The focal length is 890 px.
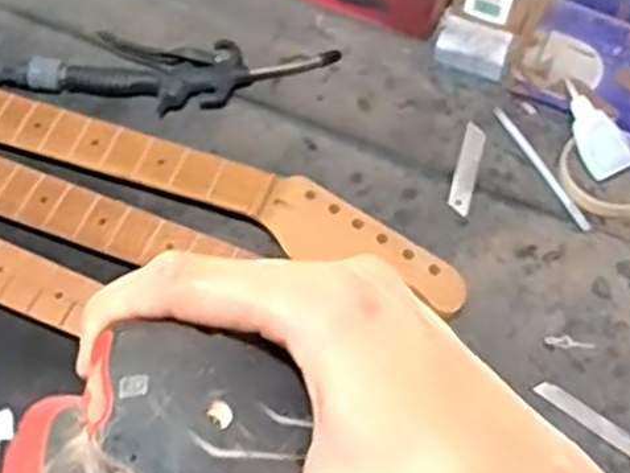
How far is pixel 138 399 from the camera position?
0.235m

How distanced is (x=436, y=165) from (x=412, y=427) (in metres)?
0.568

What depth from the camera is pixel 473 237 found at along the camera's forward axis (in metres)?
0.746

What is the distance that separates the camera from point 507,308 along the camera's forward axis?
704 mm

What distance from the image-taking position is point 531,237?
0.748 m

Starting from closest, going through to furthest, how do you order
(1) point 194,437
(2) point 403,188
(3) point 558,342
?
1. (1) point 194,437
2. (3) point 558,342
3. (2) point 403,188

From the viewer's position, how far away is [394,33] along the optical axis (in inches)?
34.13

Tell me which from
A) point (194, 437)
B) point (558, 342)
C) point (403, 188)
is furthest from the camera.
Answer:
point (403, 188)

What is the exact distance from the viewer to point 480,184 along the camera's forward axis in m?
0.777

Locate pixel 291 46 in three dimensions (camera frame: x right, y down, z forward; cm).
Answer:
(-2.3, -17.9, 85.4)

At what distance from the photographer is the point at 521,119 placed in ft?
2.706

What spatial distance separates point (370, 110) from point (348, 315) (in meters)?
0.593

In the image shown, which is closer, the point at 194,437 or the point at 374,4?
the point at 194,437

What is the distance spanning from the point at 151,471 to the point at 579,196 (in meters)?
0.613

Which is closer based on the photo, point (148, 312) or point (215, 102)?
point (148, 312)

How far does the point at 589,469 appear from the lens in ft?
0.804

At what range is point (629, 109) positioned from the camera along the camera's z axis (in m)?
0.781

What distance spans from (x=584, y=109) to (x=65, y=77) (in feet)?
1.479

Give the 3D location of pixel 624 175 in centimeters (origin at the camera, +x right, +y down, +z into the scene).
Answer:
(26.1, -5.1, 77.9)

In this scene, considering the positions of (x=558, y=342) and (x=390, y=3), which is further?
(x=390, y=3)

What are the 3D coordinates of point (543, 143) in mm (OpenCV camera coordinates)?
(201, -82, 811)

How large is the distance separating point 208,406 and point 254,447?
1.7cm

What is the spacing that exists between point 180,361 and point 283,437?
0.036 meters
